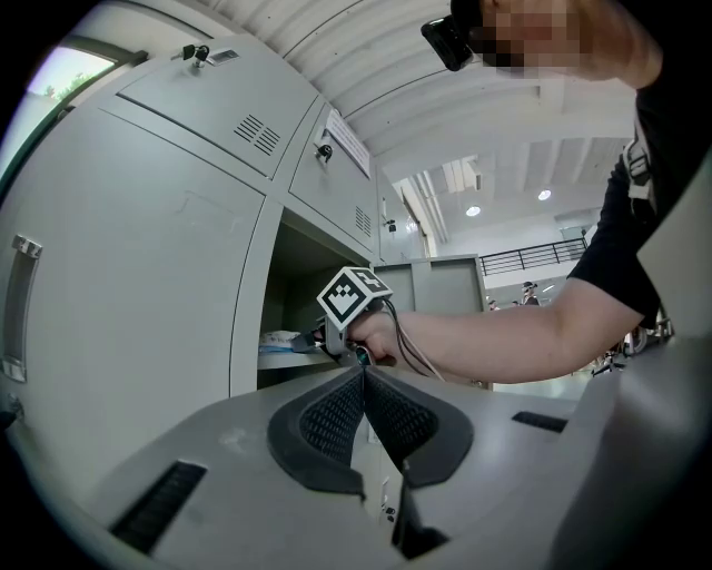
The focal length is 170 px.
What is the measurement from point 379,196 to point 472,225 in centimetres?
637.8

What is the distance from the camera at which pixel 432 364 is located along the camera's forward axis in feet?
0.64

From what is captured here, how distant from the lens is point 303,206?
0.25 meters

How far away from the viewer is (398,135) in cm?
126.1

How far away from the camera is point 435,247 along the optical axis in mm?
5837

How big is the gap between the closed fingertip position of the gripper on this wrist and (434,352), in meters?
0.13

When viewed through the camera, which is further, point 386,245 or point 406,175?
point 406,175

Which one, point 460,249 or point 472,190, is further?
point 460,249

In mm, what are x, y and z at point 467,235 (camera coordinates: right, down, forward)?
(4054, -1816, 5437)

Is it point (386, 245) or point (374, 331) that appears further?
point (386, 245)

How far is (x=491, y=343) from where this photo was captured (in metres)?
0.16

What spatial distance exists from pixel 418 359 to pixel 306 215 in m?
0.27

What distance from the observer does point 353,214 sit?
0.38 meters

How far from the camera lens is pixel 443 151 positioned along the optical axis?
1177 mm

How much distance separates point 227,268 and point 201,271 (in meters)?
0.03

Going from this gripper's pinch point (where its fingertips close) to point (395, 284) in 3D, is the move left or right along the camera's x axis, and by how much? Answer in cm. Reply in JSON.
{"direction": "right", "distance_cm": 8.0}

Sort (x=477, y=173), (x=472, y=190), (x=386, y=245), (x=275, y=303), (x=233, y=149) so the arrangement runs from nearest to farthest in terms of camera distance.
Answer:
(x=233, y=149) → (x=386, y=245) → (x=275, y=303) → (x=477, y=173) → (x=472, y=190)

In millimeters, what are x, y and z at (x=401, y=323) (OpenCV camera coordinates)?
(59, 53, 222)

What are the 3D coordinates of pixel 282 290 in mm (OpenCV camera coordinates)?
(-296, 21, 621)

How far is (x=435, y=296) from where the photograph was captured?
34.9 cm

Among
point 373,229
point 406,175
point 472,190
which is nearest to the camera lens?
point 373,229

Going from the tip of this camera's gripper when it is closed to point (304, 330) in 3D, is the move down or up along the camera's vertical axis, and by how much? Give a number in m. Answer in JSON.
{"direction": "down", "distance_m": 0.095}

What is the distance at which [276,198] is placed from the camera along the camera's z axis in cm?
20.8

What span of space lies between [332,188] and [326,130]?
18.8cm

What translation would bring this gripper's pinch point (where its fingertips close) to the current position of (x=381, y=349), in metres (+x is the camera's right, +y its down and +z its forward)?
(0.026, 0.041, 0.125)

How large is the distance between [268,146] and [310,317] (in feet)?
1.48

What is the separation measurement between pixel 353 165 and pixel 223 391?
54.8 centimetres
